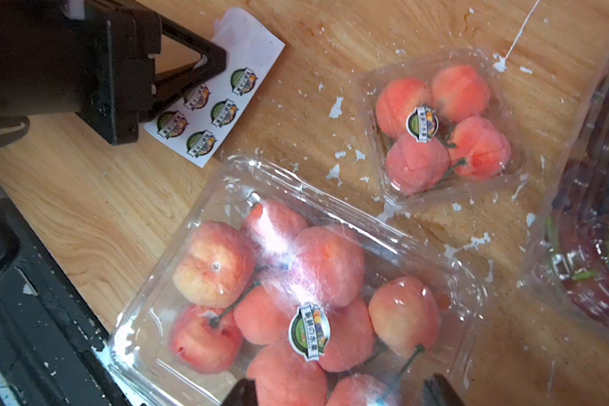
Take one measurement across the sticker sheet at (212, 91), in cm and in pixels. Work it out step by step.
Actual size ≈ 13.5 cm
Opposite edges: (172, 149), (261, 23)
Size in pixels = √((261 − 172)² + (149 − 23)²) = 154 px
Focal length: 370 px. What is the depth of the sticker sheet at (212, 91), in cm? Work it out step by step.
Depth = focal length × actual size / size in pixels = 370 × 13.5 / 154 = 32.4 cm
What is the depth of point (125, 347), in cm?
18.9
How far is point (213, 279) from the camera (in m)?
0.196
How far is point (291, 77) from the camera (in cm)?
31.9
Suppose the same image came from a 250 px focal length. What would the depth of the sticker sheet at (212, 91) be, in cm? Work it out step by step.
Depth = focal length × actual size / size in pixels = 250 × 13.5 / 154 = 21.9 cm
